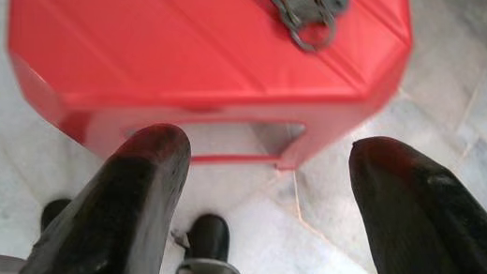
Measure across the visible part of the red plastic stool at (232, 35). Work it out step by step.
True span ≈ 26.4 cm
Edge pixels: (9, 35), (410, 35)
Span in pixels = 410 − 9 = 401 px
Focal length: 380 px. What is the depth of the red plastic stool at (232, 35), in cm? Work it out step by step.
Depth = focal length × true span ÷ span in pixels = 380 × 26.4 ÷ 401 = 25.0 cm
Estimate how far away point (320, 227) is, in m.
0.670
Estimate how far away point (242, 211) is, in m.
0.664
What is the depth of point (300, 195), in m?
0.676
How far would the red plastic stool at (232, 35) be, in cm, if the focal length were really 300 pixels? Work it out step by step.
Depth = focal length × true span ÷ span in pixels = 300 × 26.4 ÷ 401 = 19.8 cm
